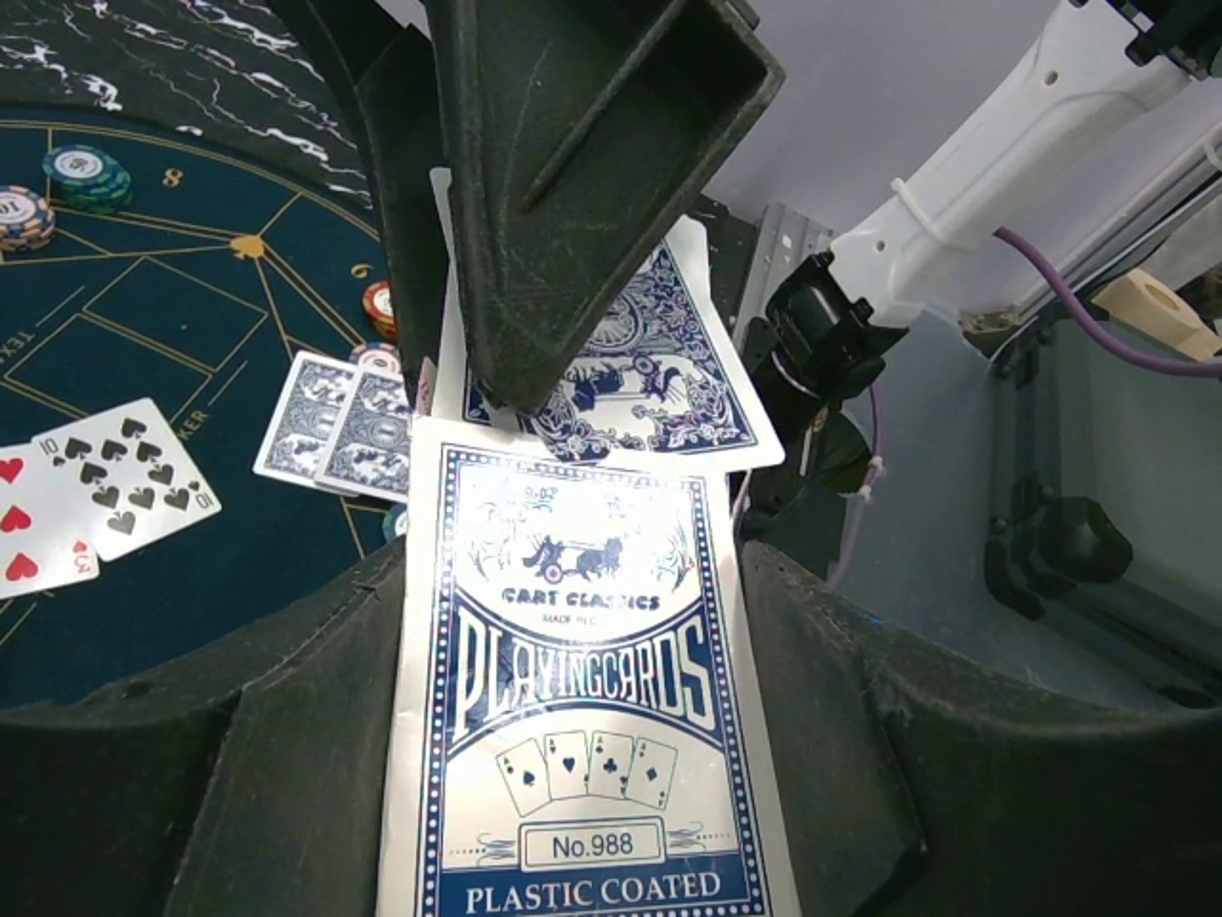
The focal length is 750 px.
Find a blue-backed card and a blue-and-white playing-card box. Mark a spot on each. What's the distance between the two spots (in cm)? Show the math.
Blue-backed card: pixel (367, 449), depth ≈ 46.5 cm
Blue-and-white playing-card box: pixel (583, 763), depth ≈ 11.9 cm
Gap in the image plane ≈ 15.2 cm
Depth gap = 46.5 - 11.9 = 34.6 cm
Total distance = sqrt(gap in the image plane^2 + depth gap^2) = sqrt(15.2^2 + 34.6^2) = 37.8 cm
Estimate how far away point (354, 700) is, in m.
0.102
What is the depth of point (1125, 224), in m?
0.721
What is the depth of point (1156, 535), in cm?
55.3
